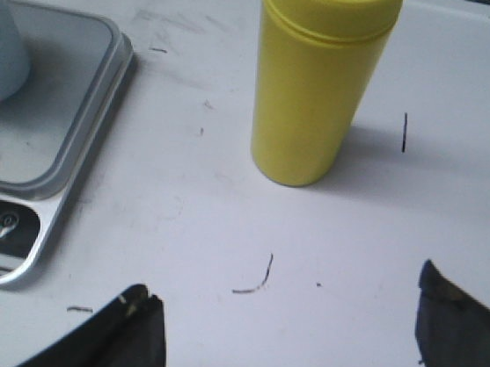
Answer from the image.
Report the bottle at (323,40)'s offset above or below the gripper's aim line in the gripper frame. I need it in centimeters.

Up 6.7 centimeters

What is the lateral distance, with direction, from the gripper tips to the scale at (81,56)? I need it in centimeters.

Left 13.9 centimeters

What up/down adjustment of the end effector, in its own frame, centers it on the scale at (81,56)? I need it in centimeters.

Up 5.4 centimeters

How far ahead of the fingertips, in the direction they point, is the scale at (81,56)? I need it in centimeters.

21.2 centimeters

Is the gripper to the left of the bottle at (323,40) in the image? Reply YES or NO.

YES

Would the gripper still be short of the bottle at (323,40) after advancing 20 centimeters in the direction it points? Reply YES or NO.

NO

